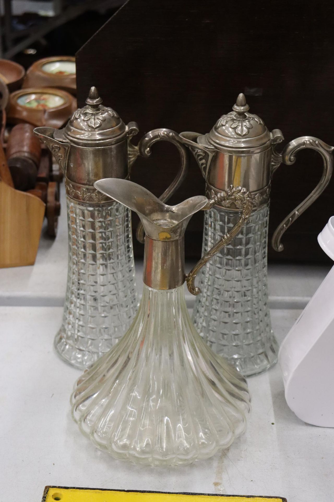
Let me know the depth of the silver plated lid at (x=237, y=129).
0.871 m
Give me the range from the camera to the diamond pattern cut glass at (x=96, y=281).
0.959 m
I want to know how far the wooden bowl at (x=40, y=107) is from the camera.
1.345 m
Between the point at (x=141, y=175) and the bell bottom decanter at (x=163, y=354), what's closest to the camera?
the bell bottom decanter at (x=163, y=354)
In this picture, how far from the camera is the ornate scroll handle at (x=147, y=153)?
0.917 m
Find the distance between the point at (x=253, y=23) and the camera.
0.972 m
What's the z-distance of the point at (x=287, y=268) from the camera?
1.174 m
Quick one: depth of the point at (x=319, y=218)?
1.100 m
